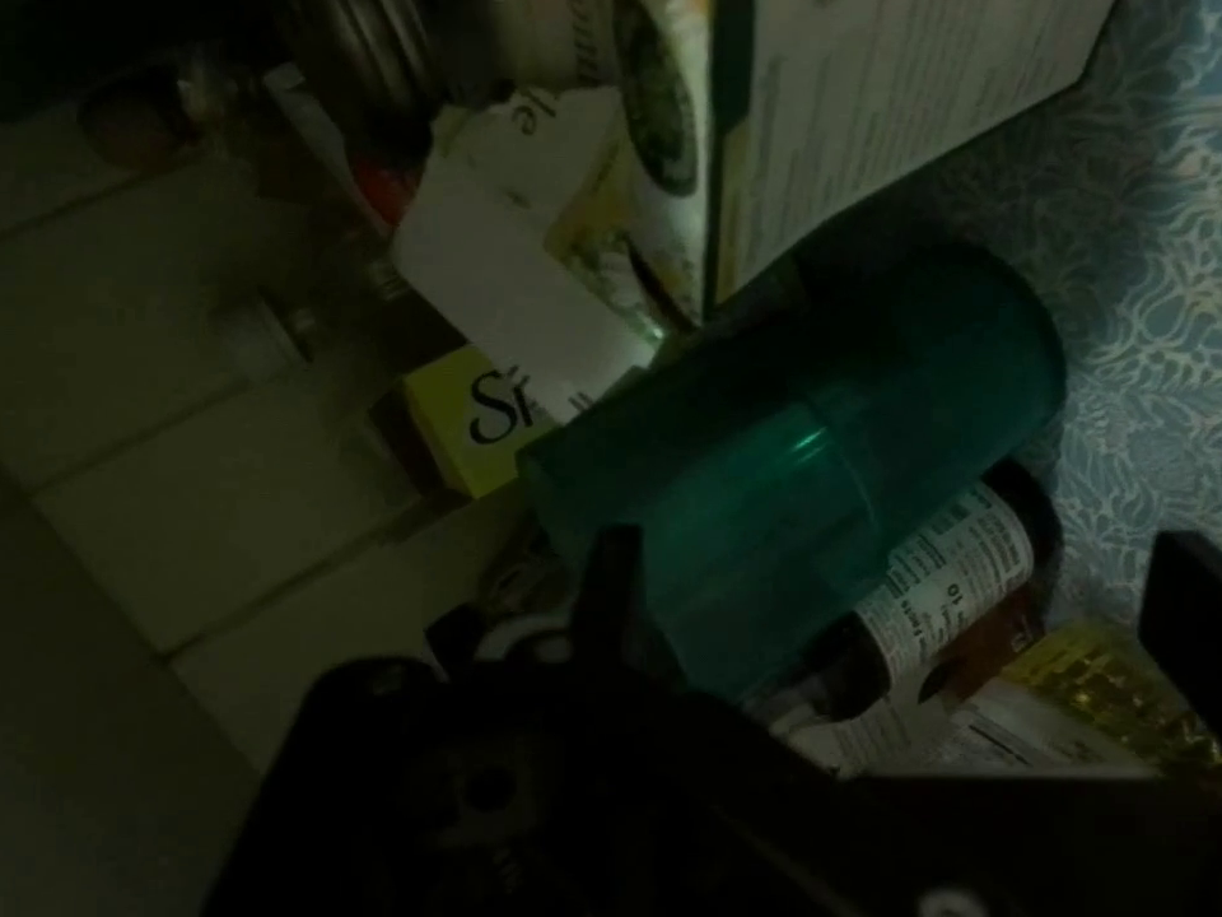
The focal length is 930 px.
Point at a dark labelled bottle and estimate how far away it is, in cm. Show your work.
Pixel: (988, 539)
Opposite edges: (782, 717), (1044, 493)
Size in the image = √((1044 − 782)² + (717 − 493)²) = 345 px
Actual size ≈ 11.2 cm
Depth = focal length × actual size / size in the image = 930 × 11.2 / 345 = 30.2 cm
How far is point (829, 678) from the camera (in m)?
0.286
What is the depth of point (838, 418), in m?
0.231
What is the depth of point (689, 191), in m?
0.149
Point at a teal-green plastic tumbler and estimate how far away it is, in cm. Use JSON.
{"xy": [778, 454], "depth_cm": 22.3}
